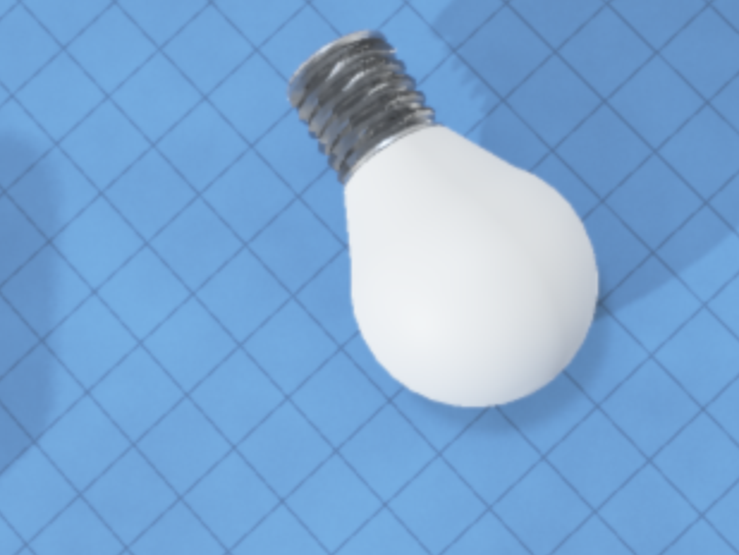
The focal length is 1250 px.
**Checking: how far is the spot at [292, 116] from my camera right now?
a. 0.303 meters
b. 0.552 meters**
a

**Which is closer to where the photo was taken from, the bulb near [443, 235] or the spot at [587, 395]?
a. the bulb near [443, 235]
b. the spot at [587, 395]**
a

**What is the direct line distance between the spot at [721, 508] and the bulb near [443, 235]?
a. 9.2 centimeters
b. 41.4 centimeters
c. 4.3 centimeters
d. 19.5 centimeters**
a

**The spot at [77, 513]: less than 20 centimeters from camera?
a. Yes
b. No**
b

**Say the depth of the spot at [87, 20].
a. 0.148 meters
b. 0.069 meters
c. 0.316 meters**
c

